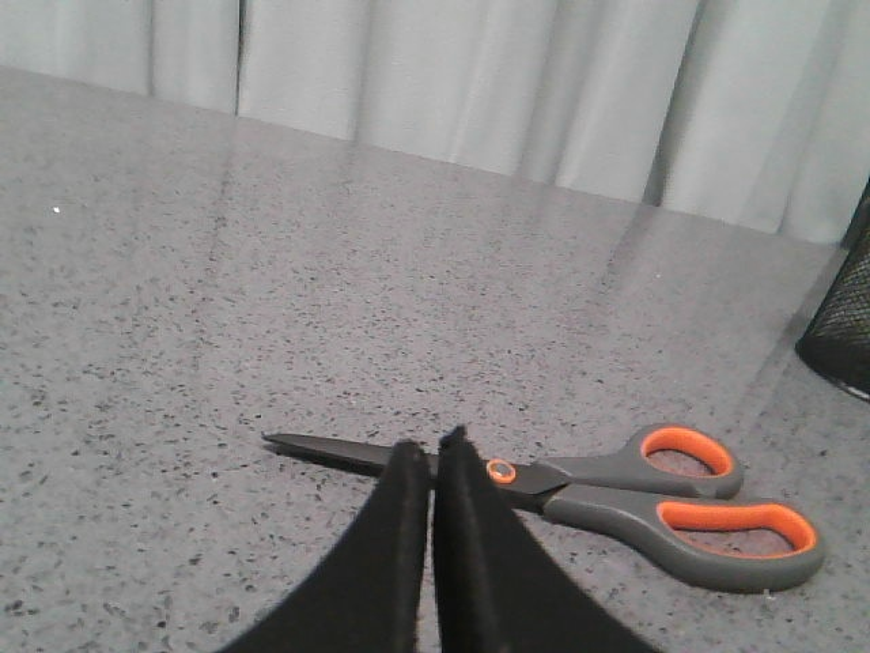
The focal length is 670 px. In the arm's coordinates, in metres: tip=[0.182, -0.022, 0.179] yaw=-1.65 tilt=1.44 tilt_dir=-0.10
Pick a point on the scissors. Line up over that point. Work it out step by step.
Scissors: at (635, 502)
Spot straight below the gripper: below the image
Error right in the image: about 0.090 m
Error up in the image: about 0.085 m
Image right, in the arm's axes = (cos(yaw), sin(yaw)) = (cos(-1.65), sin(-1.65)) = (-0.079, -0.997)
Image up, in the arm's axes = (-sin(yaw), cos(yaw)) = (0.997, -0.079)
Move = error right * image right + error up * image up = 0.090 * (-0.079, -0.997) + 0.085 * (0.997, -0.079) = (0.078, -0.096) m
Target = tip + move = (0.182, -0.022) + (0.078, -0.096) = (0.260, -0.118) m
Length of the move = sqrt(0.078^2 + (-0.096)^2) = 0.124 m
Already lined up (within 0.02 m)? 0.124 >= 0.02, so no
